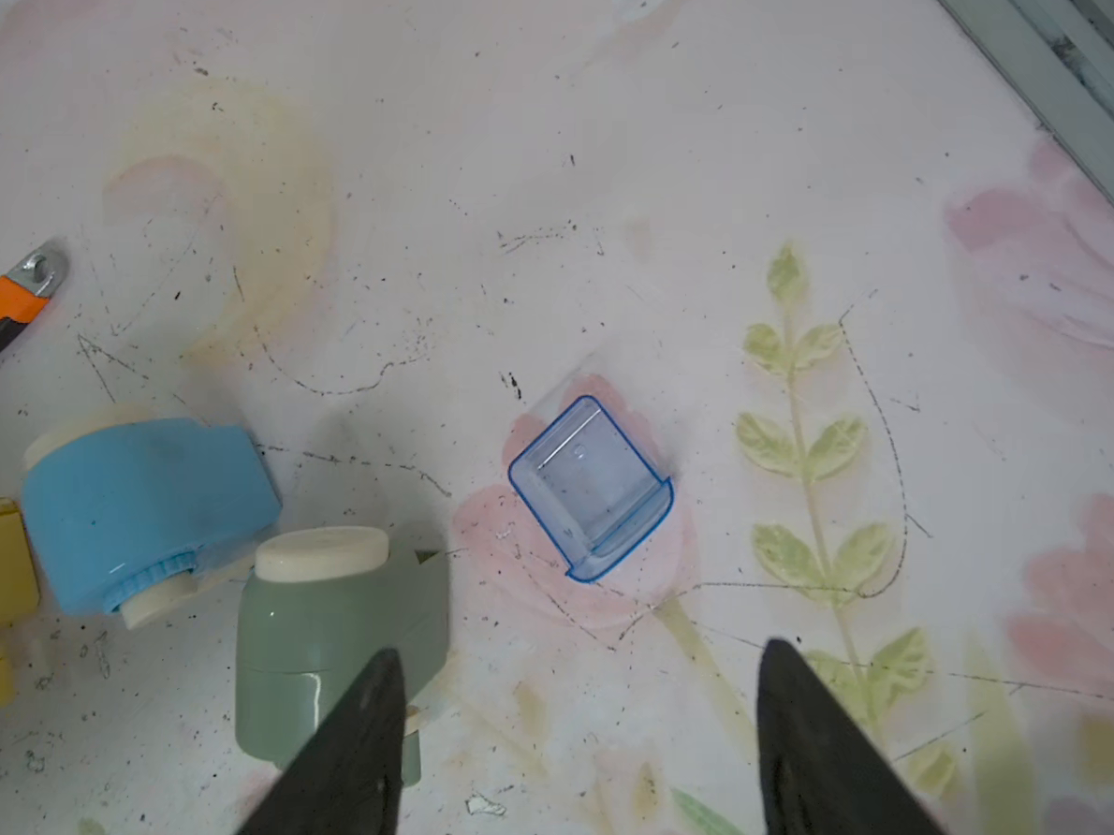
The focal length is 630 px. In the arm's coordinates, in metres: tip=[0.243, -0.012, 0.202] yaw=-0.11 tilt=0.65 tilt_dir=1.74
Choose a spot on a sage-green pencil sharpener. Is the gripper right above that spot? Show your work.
Sage-green pencil sharpener: at (348, 595)
Spot straight below the gripper: (663, 518)
Offset right in the image ≈ -0.108 m
Offset up in the image ≈ -0.021 m
Image right, in the arm's axes = (cos(yaw), sin(yaw)) = (cos(-0.11), sin(-0.11)) = (0.994, -0.110)
Image up, in the arm's axes = (-sin(yaw), cos(yaw)) = (0.110, 0.994)
Move = offset right × image right + offset up × image up = -0.108 × (0.994, -0.110) + (-0.021) × (0.110, 0.994) = (-0.110, -0.009) m
New position = tip + move = (0.243, -0.012) + (-0.110, -0.009) = (0.133, -0.021) m
Length of the move = √((-0.110)² + (-0.009)²) = 0.110 m
Lined up (within 0.02 m)? 0.110 ≥ 0.02, so no
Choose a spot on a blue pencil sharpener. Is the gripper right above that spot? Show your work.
Blue pencil sharpener: at (597, 493)
Spot straight below the gripper: (663, 518)
Offset right in the image ≈ -0.030 m
Offset up in the image ≈ 0.009 m
Image right, in the arm's axes = (cos(yaw), sin(yaw)) = (cos(-0.11), sin(-0.11)) = (0.994, -0.110)
Image up, in the arm's axes = (-sin(yaw), cos(yaw)) = (0.110, 0.994)
Move = offset right × image right + offset up × image up = -0.030 × (0.994, -0.110) + 0.009 × (0.110, 0.994) = (-0.029, 0.012) m
New position = tip + move = (0.243, -0.012) + (-0.029, 0.012) = (0.214, 0.000) m
Length of the move = √((-0.029)² + 0.012²) = 0.031 m
Lined up (within 0.02 m)? 0.031 ≥ 0.02, so no
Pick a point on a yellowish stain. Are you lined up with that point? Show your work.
Yellowish stain: at (217, 123)
Spot straight below the gripper: (663, 518)
Offset right in the image ≈ -0.242 m
Offset up in the image ≈ 0.190 m
Image right, in the arm's axes = (cos(yaw), sin(yaw)) = (cos(-0.11), sin(-0.11)) = (0.994, -0.110)
Image up, in the arm's axes = (-sin(yaw), cos(yaw)) = (0.110, 0.994)
Move = offset right × image right + offset up × image up = -0.242 × (0.994, -0.110) + 0.190 × (0.110, 0.994) = (-0.220, 0.215) m
New position = tip + move = (0.243, -0.012) + (-0.220, 0.215) = (0.023, 0.203) m
Length of the move = √((-0.220)² + 0.215²) = 0.308 m
Lined up (within 0.02 m)? 0.308 ≥ 0.02, so no
